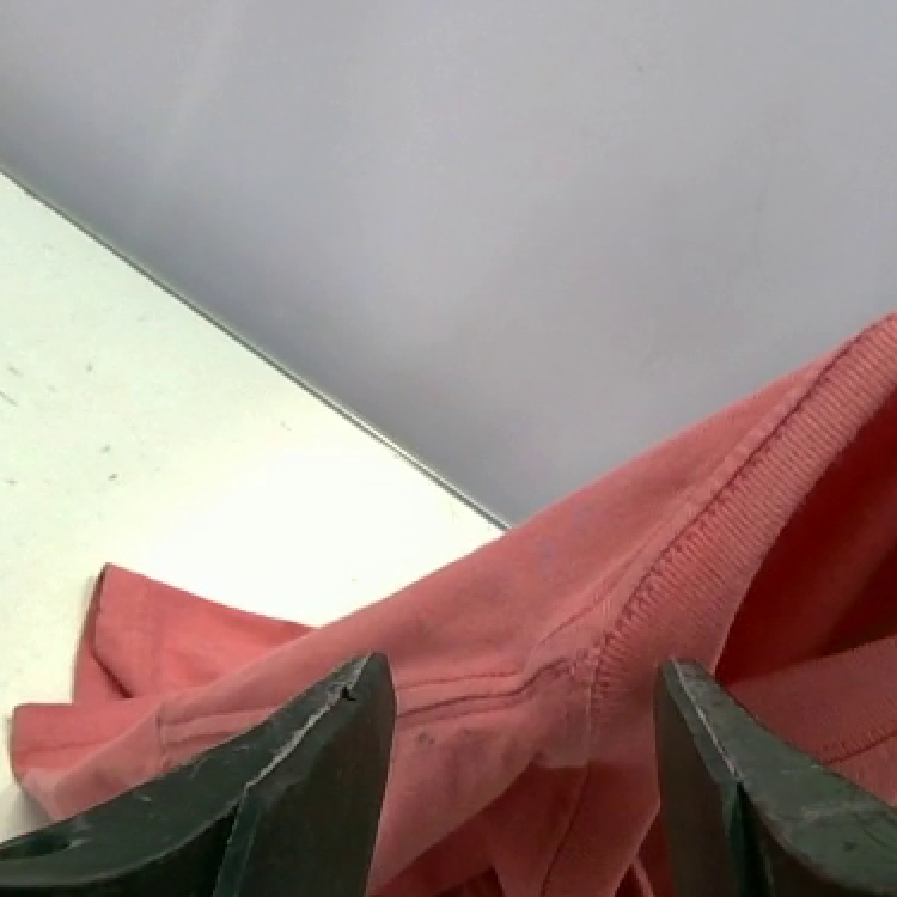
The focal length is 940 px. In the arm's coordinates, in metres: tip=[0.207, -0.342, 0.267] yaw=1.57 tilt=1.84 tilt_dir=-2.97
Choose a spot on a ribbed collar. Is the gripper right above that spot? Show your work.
Ribbed collar: pixel (764, 503)
Going straight down, the gripper lands: below the picture
Offset right in the picture ≈ 0.019 m
Offset up in the picture ≈ 0.013 m
Picture right, in the arm's axes = (cos(yaw), sin(yaw)) = (cos(1.57), sin(1.57)) = (0.001, 1.000)
Picture up, in the arm's axes = (-sin(yaw), cos(yaw)) = (-1.000, 0.001)
Move = offset right × picture right + offset up × picture up = 0.019 × (0.001, 1.000) + 0.013 × (-1.000, 0.001) = (-0.013, 0.019) m
Target = tip + move = (0.207, -0.342) + (-0.013, 0.019) = (0.194, -0.323) m
Length of the move = √((-0.013)² + 0.019²) = 0.023 m
Lined up (within 0.02 m)? 0.023 ≥ 0.02, so no
